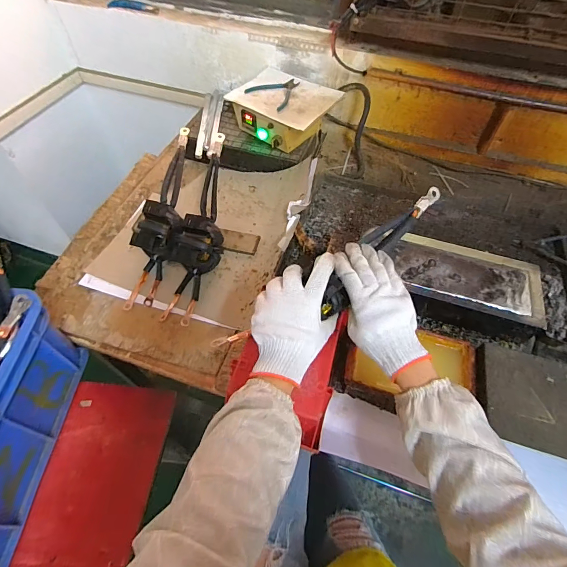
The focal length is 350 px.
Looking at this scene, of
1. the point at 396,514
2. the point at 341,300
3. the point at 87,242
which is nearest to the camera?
the point at 341,300

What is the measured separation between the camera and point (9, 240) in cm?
156.3

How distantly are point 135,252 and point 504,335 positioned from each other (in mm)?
776

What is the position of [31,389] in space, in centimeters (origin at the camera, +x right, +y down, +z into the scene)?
(-40.2, 16.6, 59.2)

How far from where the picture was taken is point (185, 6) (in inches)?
36.46

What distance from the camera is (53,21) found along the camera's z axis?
1.01m

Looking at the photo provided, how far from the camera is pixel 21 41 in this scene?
3.148ft

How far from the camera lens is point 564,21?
0.67m

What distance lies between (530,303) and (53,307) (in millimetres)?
896

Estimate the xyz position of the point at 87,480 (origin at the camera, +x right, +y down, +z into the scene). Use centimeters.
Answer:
(-32.1, 31.9, 61.8)

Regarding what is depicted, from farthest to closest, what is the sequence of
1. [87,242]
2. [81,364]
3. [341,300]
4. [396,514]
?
[396,514]
[87,242]
[81,364]
[341,300]

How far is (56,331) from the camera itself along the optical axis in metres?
0.67

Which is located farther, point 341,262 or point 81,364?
point 81,364

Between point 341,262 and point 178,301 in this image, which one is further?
point 178,301

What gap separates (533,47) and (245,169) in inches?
28.76

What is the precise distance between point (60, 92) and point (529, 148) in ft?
4.66

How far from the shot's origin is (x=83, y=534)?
583mm

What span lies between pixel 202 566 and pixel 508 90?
1046 mm

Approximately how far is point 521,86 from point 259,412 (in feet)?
3.10

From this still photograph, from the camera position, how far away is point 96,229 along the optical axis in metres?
0.80

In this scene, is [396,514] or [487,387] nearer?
[487,387]

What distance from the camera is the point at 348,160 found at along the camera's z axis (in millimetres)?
953

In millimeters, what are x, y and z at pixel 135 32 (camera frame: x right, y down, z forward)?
(-445, -760, 1004)
